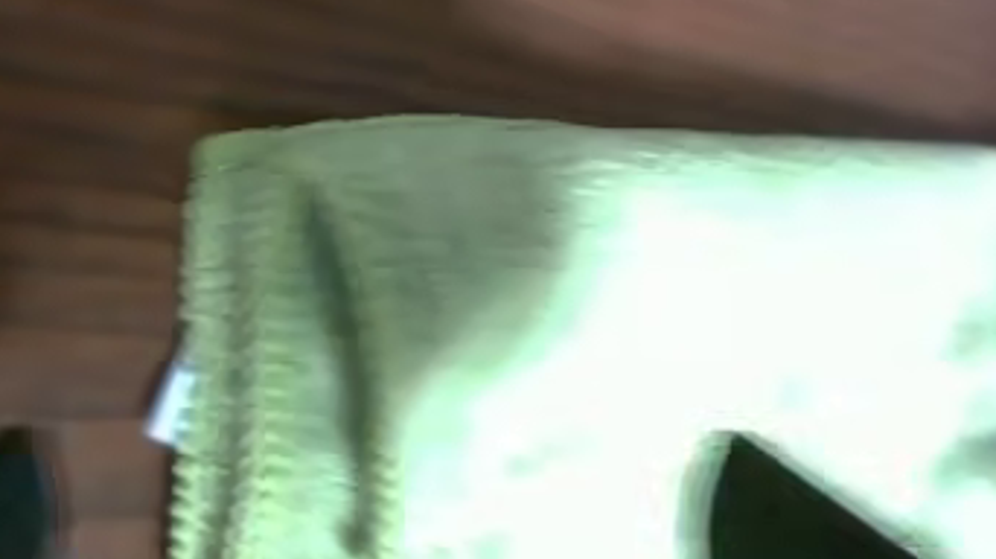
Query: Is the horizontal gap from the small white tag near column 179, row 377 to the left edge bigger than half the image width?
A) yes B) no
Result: B
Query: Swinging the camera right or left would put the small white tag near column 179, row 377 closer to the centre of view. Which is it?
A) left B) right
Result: A
